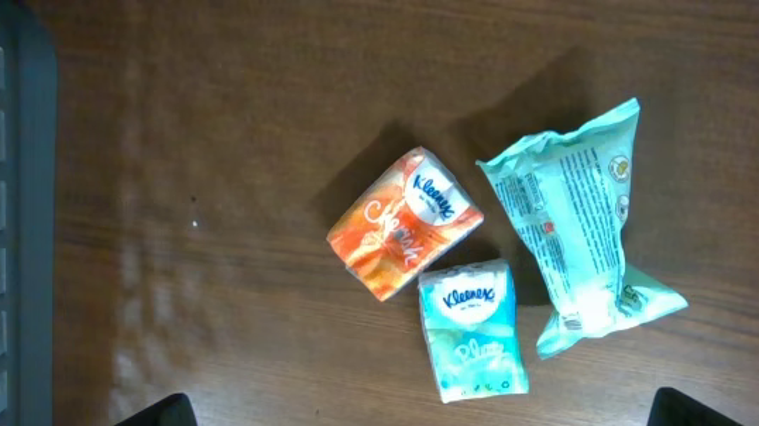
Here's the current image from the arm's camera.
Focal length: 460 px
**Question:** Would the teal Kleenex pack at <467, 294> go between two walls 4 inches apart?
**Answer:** yes

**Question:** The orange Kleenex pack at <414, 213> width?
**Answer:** 2.1 inches

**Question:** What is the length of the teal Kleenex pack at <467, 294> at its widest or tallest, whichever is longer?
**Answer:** 3.0 inches

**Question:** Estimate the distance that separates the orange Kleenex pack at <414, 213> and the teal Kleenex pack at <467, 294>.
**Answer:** 2.1 inches

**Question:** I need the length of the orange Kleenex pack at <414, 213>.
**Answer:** 3.0 inches

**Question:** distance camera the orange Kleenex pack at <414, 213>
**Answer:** 9.9 inches

